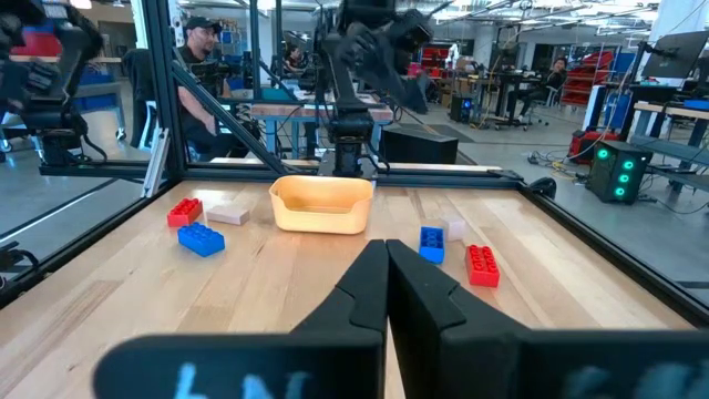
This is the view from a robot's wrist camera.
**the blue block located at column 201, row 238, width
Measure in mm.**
37 millimeters

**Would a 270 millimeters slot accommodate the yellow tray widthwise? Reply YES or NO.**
YES

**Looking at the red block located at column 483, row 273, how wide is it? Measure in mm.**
35 millimeters

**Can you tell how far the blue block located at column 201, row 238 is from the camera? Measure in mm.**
472 millimeters

